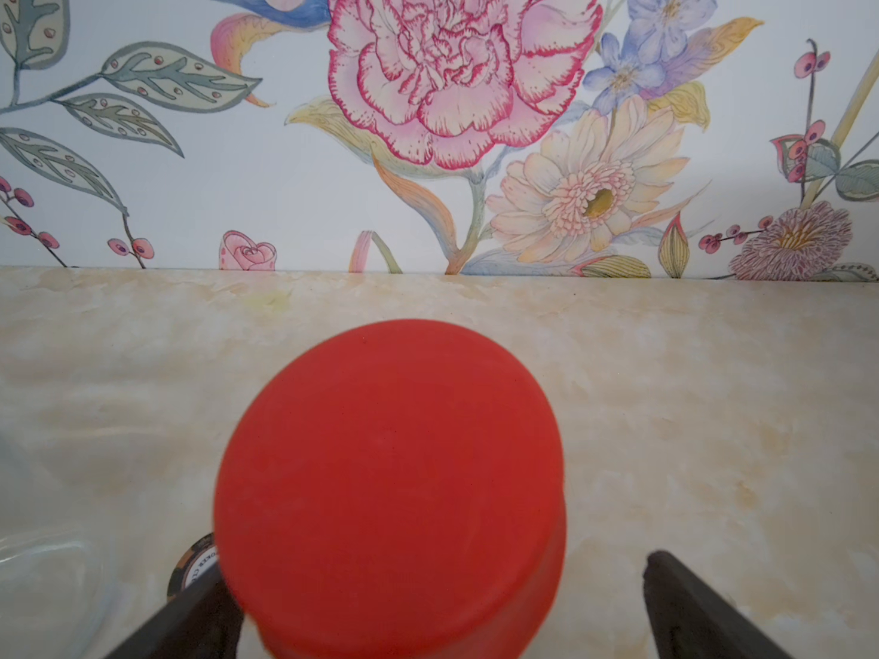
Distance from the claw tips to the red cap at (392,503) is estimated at 0.042 m.
